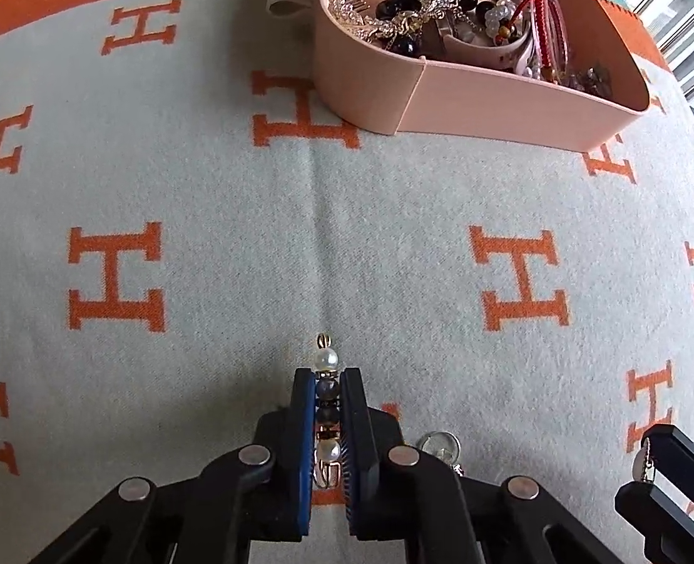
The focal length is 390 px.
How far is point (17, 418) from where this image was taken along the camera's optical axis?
0.113m

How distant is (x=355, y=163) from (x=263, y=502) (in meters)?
0.127

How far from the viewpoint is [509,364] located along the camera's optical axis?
0.474 ft

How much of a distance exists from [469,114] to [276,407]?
0.136 metres

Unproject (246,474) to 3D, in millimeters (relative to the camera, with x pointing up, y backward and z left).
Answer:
(-40, -71, 20)

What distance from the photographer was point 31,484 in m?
0.108

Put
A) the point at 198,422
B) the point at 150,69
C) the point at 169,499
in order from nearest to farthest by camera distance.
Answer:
the point at 169,499 → the point at 198,422 → the point at 150,69

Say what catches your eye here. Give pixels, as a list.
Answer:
- red bangle [550,24]

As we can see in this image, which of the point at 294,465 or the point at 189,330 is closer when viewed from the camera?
the point at 294,465

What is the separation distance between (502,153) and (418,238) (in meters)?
0.063

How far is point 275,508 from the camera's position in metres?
0.069

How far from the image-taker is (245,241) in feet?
0.460

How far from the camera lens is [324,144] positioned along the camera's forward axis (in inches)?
5.98

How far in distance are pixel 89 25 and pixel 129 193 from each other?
5.26 inches

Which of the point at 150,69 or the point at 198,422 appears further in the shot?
the point at 150,69

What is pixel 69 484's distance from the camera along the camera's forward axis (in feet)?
0.367

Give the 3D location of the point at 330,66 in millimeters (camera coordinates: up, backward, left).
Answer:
(78, -124, 5)

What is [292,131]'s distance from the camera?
0.497ft
